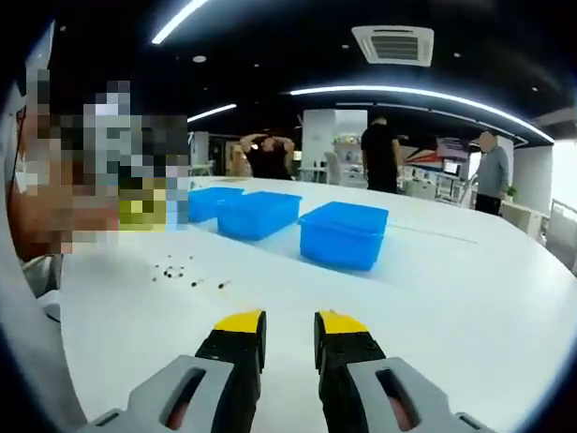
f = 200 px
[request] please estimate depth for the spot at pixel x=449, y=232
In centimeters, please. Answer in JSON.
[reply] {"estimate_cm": 37.9}
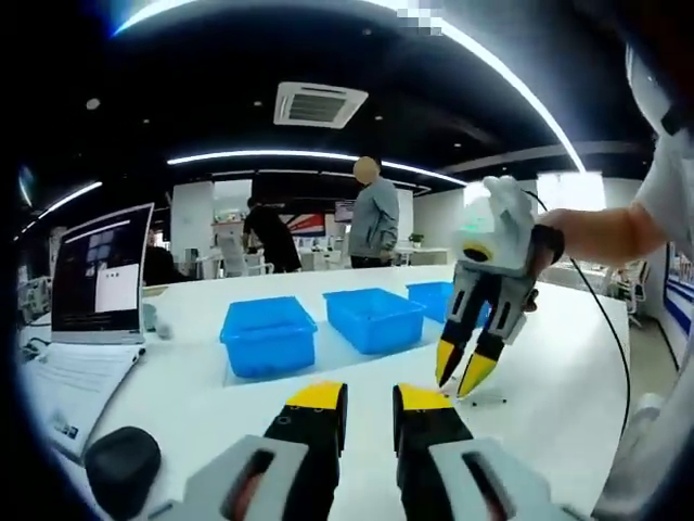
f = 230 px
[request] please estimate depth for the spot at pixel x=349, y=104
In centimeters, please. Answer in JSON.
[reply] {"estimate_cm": 197.5}
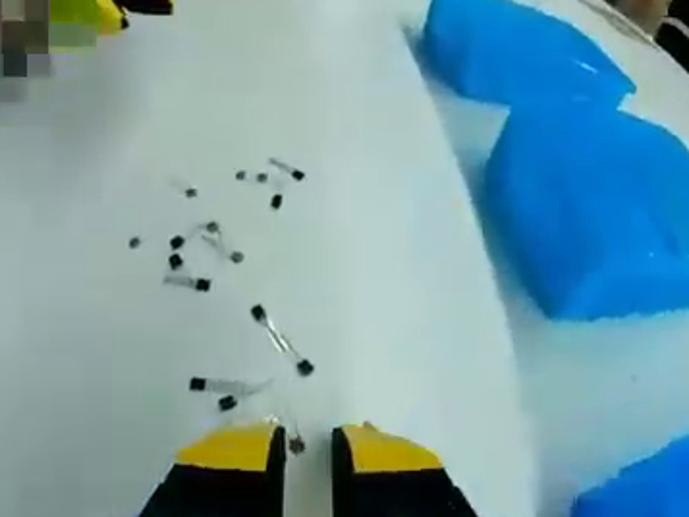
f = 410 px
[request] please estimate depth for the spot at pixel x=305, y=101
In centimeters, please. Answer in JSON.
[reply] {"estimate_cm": 23.1}
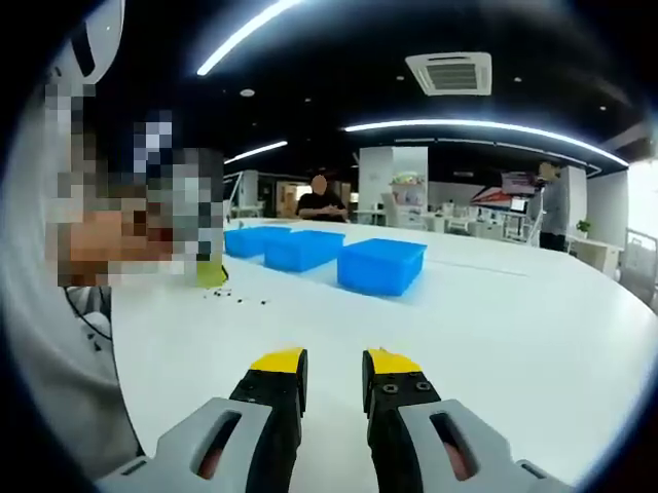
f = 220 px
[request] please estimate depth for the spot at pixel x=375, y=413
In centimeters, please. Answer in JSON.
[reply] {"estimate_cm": 6.1}
